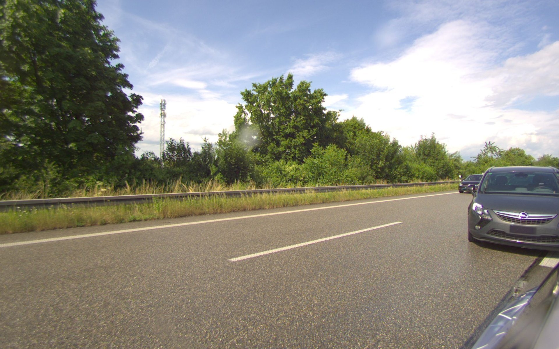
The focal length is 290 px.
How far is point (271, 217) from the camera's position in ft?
30.9

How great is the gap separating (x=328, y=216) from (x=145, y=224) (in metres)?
5.63

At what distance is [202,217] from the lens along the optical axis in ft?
30.7

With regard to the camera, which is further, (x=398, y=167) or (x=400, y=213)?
(x=398, y=167)

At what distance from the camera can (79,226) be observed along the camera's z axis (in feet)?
25.8

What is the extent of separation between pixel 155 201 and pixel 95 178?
3083mm

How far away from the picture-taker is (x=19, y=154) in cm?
969

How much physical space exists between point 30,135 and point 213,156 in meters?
8.76

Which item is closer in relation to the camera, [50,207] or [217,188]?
[50,207]

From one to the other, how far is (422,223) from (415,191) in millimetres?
14344

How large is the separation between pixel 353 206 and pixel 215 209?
226 inches

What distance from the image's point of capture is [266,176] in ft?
59.5

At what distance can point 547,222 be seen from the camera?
4.95m

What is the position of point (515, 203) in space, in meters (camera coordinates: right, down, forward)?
(4.45, 0.58, 5.37)

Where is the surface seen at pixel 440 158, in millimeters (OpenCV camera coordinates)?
(18997, -1410, 33337)

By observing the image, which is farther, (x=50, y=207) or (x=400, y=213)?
(x=400, y=213)

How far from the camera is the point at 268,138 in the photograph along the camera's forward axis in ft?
83.3

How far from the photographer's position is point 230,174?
15.3 metres

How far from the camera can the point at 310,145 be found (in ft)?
82.3

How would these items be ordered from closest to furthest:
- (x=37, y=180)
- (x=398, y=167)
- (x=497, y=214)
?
1. (x=497, y=214)
2. (x=37, y=180)
3. (x=398, y=167)

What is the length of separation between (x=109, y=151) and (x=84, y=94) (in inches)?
133

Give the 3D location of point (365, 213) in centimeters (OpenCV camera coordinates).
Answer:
(322, 146, 1042)

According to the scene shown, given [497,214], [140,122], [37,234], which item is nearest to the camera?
[497,214]
